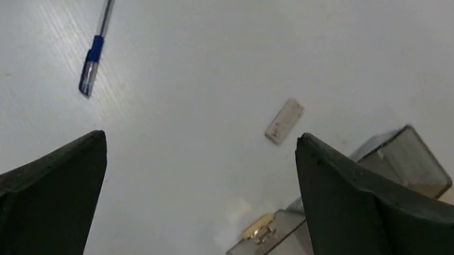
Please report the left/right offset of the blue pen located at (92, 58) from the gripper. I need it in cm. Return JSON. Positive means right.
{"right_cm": -12.4}
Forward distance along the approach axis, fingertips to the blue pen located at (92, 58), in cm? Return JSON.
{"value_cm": 19.5}
